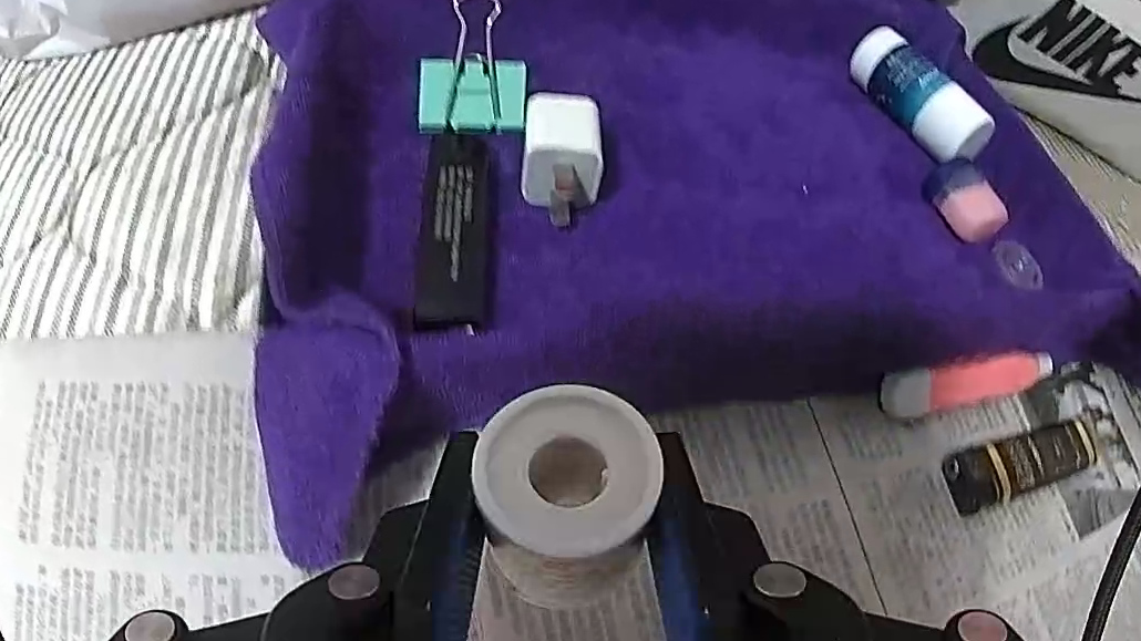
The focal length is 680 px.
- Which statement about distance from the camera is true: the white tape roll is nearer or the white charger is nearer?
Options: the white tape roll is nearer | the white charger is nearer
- the white tape roll is nearer
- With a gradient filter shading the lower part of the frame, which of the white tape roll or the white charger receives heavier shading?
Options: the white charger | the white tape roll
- the white tape roll
